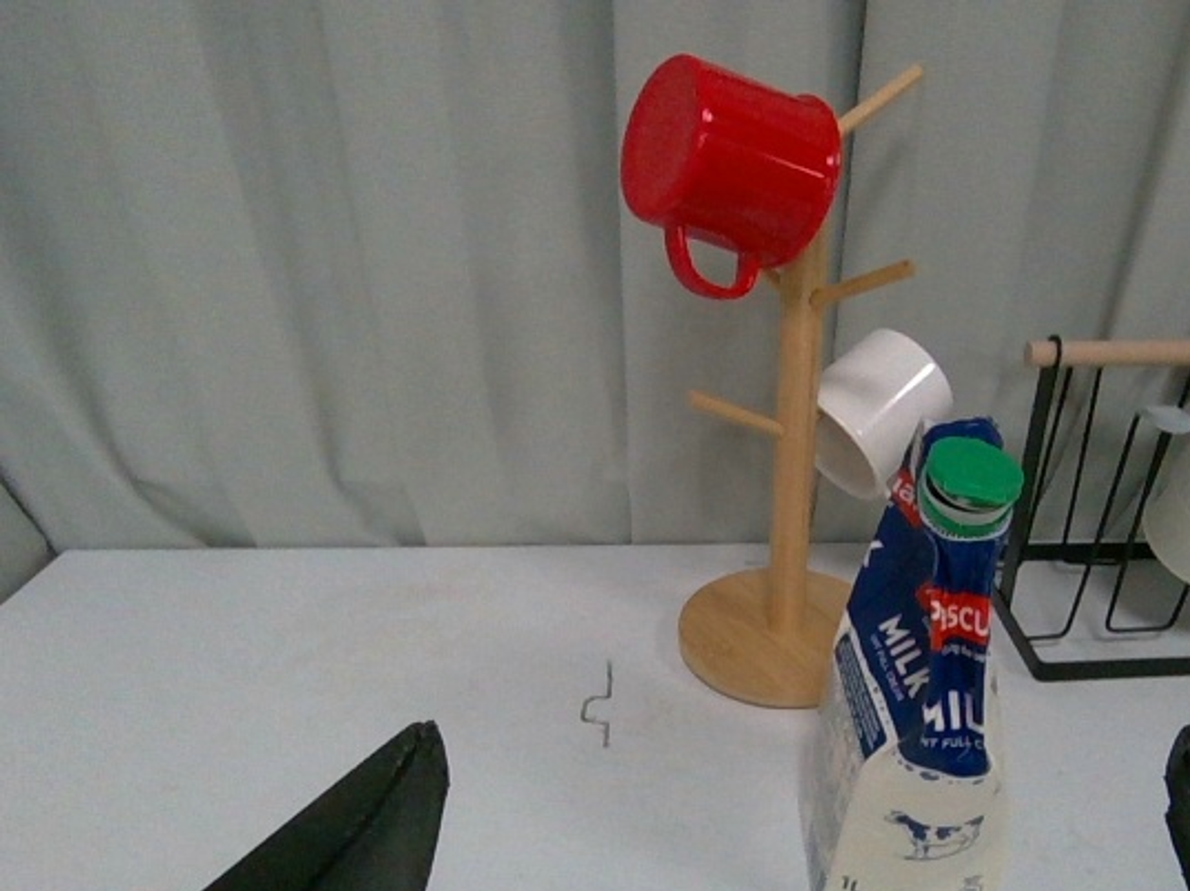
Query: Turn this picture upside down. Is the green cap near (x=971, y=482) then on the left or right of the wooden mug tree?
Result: Left
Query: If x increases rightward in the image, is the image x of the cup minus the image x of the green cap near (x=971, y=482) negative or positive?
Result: Negative
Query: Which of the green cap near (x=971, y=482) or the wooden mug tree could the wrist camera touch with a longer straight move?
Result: The wooden mug tree
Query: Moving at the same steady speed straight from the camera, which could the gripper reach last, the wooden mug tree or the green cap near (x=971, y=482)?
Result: The wooden mug tree
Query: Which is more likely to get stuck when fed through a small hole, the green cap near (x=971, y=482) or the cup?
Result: The cup
